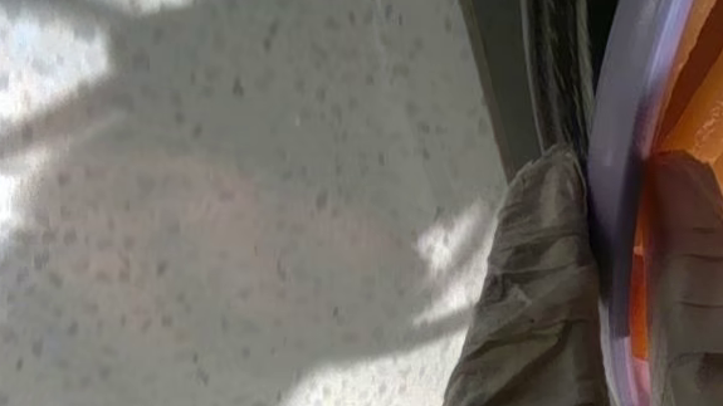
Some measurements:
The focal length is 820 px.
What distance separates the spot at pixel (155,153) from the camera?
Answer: In this image, the depth of the spot at pixel (155,153) is roughly 18.7 cm.
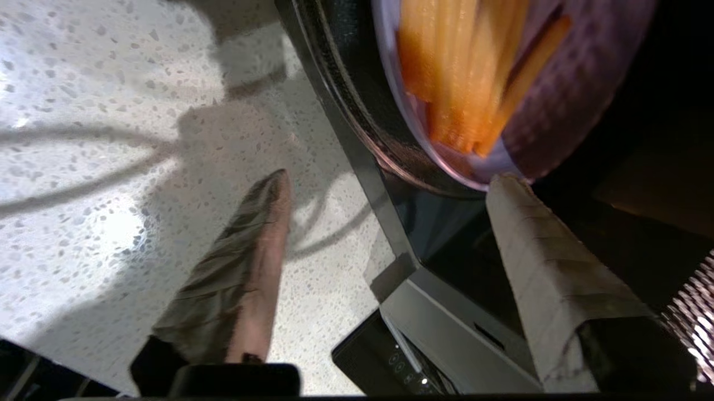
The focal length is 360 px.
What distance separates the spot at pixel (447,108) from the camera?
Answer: In this image, the depth of the spot at pixel (447,108) is roughly 17.2 cm.
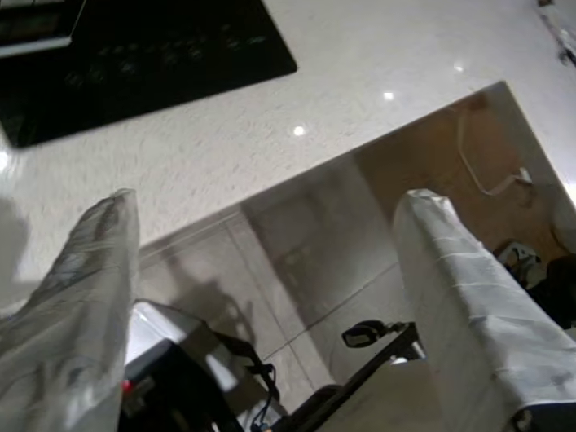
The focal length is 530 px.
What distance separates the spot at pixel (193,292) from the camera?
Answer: In this image, the depth of the spot at pixel (193,292) is roughly 131.4 cm.
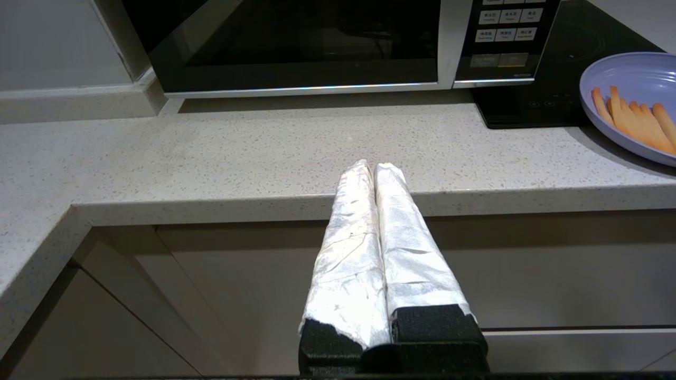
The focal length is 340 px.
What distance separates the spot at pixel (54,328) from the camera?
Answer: In this image, the depth of the spot at pixel (54,328) is roughly 37.5 cm.
